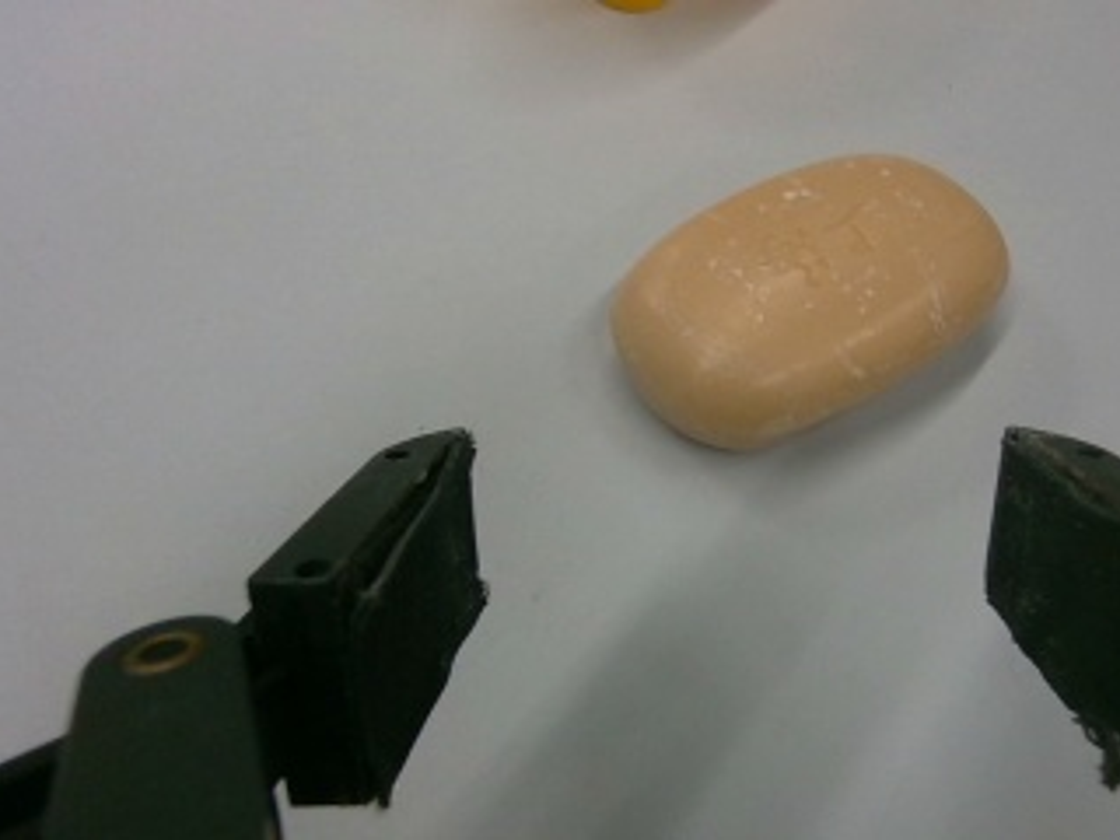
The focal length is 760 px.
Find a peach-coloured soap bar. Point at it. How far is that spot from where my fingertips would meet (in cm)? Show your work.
Where the fingertips would meet: at (740, 470), depth ≈ 11.4 cm
Peach-coloured soap bar: at (810, 295), depth ≈ 14.9 cm
Forward = object depth - fingertip depth = 14.9 - 11.4 = 3.5 cm
Right of the fingertips ≈ 1.7 cm
Down from the fingertips ≈ -3.2 cm
Total distance = sqrt(forward^2 + right^2 + down^2) = sqrt(3.5^2 + 1.7^2 + (-3.2)^2) = 5.0 cm
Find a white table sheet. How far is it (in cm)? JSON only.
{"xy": [197, 229], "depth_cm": 18.8}
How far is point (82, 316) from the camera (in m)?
0.172
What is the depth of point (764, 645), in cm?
14.1
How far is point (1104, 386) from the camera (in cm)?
17.7
